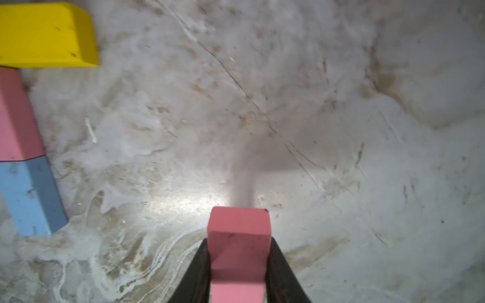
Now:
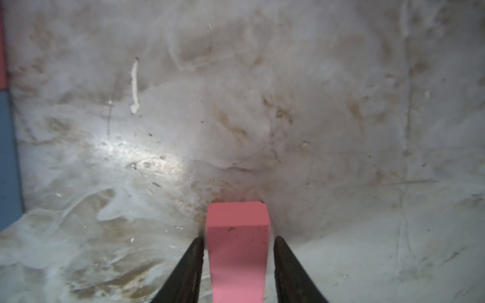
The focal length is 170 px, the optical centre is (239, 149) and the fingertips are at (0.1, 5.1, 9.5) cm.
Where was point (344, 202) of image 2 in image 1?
[233, 146]
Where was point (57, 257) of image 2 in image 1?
[91, 248]
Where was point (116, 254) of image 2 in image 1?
[120, 235]
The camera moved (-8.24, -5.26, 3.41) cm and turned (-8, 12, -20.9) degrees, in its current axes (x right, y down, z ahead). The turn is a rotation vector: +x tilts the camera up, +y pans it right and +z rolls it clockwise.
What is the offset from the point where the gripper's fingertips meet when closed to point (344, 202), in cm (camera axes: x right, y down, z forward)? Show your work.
Same point in image 1: (233, 146)
Lens distortion: small
Corrected for the turn = (233, 146) rotated by (8, -12, 20.9) degrees = (203, 113)
Shift in x = 203 − 344 = -141 px
Pixels from centre = 203 − 239 = -36 px
Depth = (focal length × move right − pixels from centre × move ahead) ÷ shift = (170 × (-8.24) − (-36) × 3.41) ÷ (-141) = (-1400.8 − (-122.76)) ÷ (-141) = -1278.04 ÷ (-141) = 9.1 cm
Right of the camera ≈ 5.6 cm
Down from the camera ≈ 2.6 cm
Offset = (right, down, depth) − fingertips = (5.6, 2.6, 9.1) − (0.1, 5.1, 9.5) = (5.5, -2.5, -0.4) cm
Would closing now pinch that exact spot? no
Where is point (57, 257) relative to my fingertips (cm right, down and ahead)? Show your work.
Same point in image 1: (91, 248)
Lens distortion: small
Corrected for the turn = (91, 248) rotated by (8, -12, 20.9) degrees = (-5, 164)
Shift in y = 164 − 257 = -93 px
Pixels from centre = 164 − 149 = 15 px
Depth = (focal length × move down − pixels from centre × move ahead) ÷ shift = (170 × (-5.26) − 15 × 3.41) ÷ (-93) = (-894.2 − 51.15) ÷ (-93) = -945.35 ÷ (-93) = 10.2 cm
Right of the camera ≈ -10.9 cm
Down from the camera ≈ 6.0 cm
Offset = (right, down, depth) − fingertips = (-10.9, 6.0, 10.2) − (0.1, 5.1, 9.5) = (-11.0, 0.9, 0.7) cm
Would closing now pinch that exact spot? no
